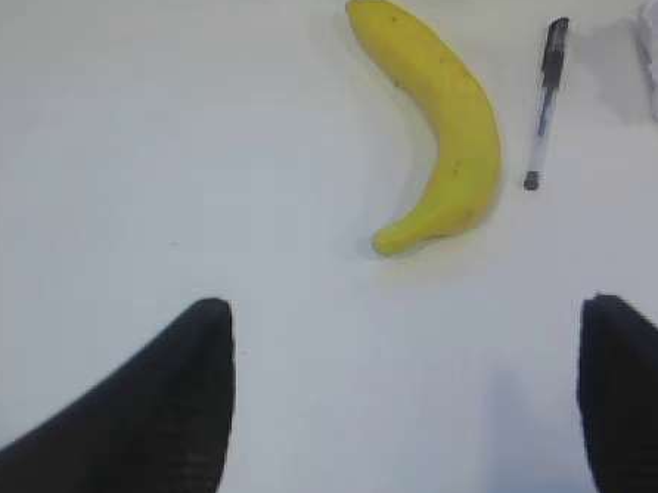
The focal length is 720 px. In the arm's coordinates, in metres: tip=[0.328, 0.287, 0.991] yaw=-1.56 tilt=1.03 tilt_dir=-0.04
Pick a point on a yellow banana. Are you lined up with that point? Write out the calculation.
Yellow banana: pixel (440, 123)
Going straight down, the gripper lands: below the picture
Offset right in the picture ≈ 0.040 m
Offset up in the picture ≈ 0.226 m
Picture right, in the arm's axes = (cos(yaw), sin(yaw)) = (cos(-1.56), sin(-1.56)) = (0.011, -1.000)
Picture up, in the arm's axes = (-sin(yaw), cos(yaw)) = (1.000, 0.011)
Move = offset right × picture right + offset up × picture up = 0.040 × (0.011, -1.000) + 0.226 × (1.000, 0.011) = (0.226, -0.038) m
New position = tip + move = (0.328, 0.287) + (0.226, -0.038) = (0.554, 0.249) m
Distance to move = √(0.226² + (-0.038)²) = 0.229 m
Lined up (within 0.02 m)? 0.229 ≥ 0.02, so no
